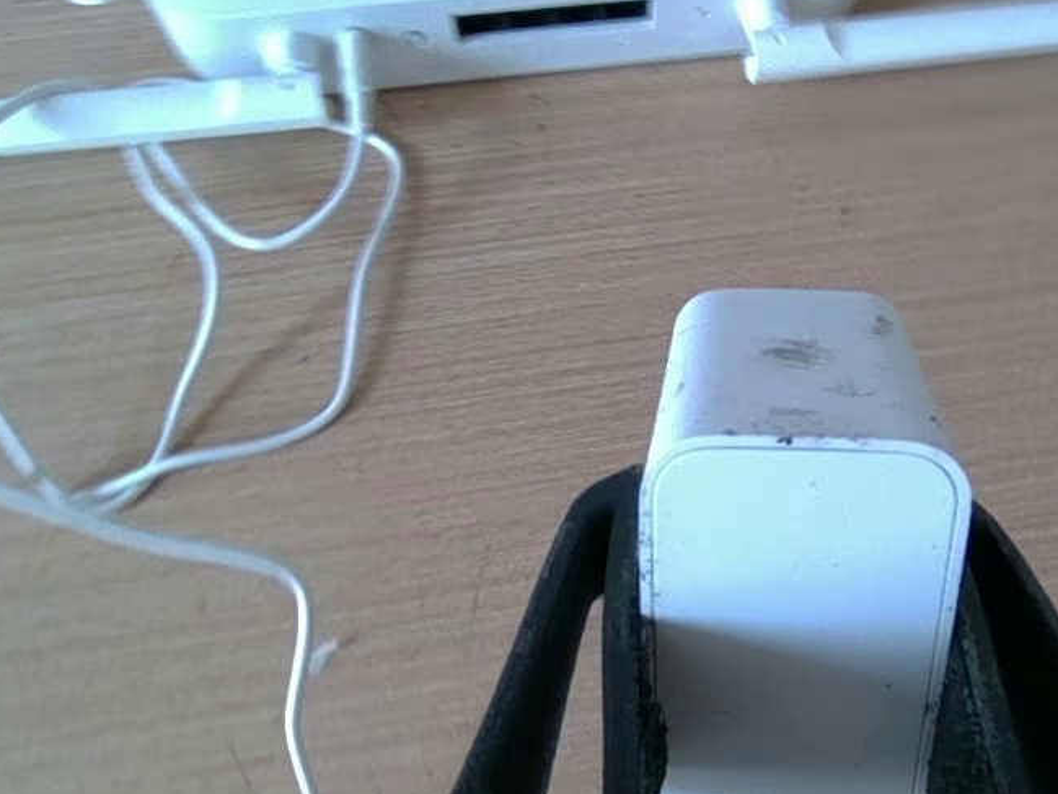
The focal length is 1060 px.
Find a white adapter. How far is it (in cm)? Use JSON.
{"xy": [804, 481], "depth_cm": 9.6}
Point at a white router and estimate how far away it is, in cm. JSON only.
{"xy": [478, 17], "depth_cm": 29.9}
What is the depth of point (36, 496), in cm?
26.8
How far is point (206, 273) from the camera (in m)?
0.29
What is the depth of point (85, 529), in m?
0.27
